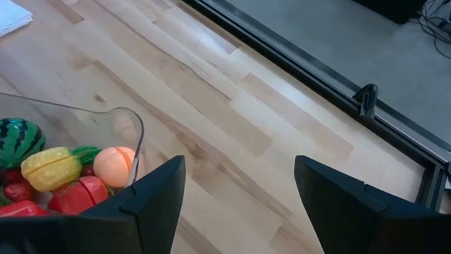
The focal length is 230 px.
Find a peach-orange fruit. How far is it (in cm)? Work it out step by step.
Pixel: (114, 164)
Opposite edges: (107, 185), (117, 147)
Size in pixels = √((117 - 107)² + (185 - 147)²) = 39 px
Physical size ≈ 4.6 cm
Distance from the camera = focal length × physical size / size in pixels = 230 × 4.6 / 39 = 27.1 cm
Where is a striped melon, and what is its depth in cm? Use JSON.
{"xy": [17, 142], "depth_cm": 25.7}
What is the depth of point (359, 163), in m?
0.372
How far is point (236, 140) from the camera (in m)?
0.359
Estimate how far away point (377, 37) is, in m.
2.023
